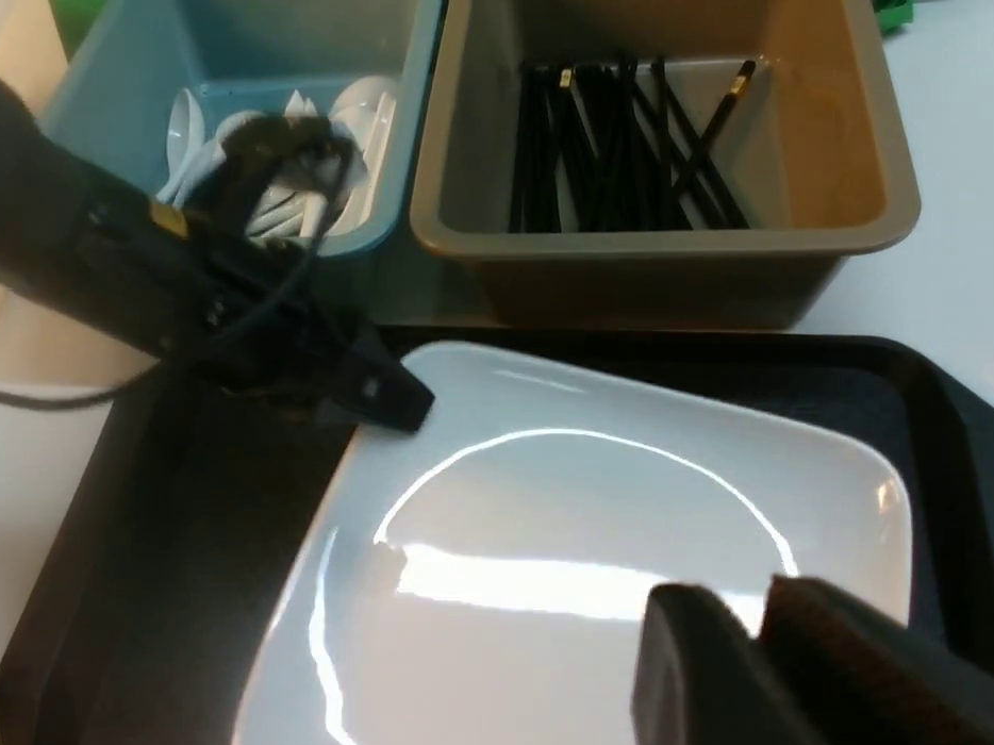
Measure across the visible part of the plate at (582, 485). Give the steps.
True span ≈ 25.6 cm
Opposite edges: (299, 554), (910, 554)
Apparent span = 910 - 299 = 611 px
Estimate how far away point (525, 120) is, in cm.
63.0
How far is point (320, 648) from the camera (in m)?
0.417
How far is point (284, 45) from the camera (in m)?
0.702
